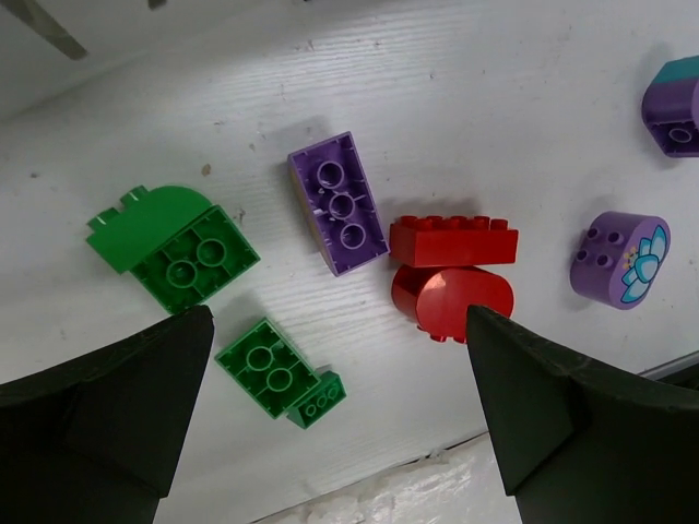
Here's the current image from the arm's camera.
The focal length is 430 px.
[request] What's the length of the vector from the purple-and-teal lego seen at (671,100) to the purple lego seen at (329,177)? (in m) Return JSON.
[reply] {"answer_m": 0.228}
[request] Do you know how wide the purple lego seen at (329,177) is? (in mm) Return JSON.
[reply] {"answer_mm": 33}
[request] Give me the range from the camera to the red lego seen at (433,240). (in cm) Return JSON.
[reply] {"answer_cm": 21.8}
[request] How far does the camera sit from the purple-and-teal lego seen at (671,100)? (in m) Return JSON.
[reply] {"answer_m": 0.266}
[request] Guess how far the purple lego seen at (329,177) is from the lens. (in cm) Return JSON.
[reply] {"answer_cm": 20.8}
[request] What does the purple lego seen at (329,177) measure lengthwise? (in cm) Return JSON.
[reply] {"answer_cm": 6.3}
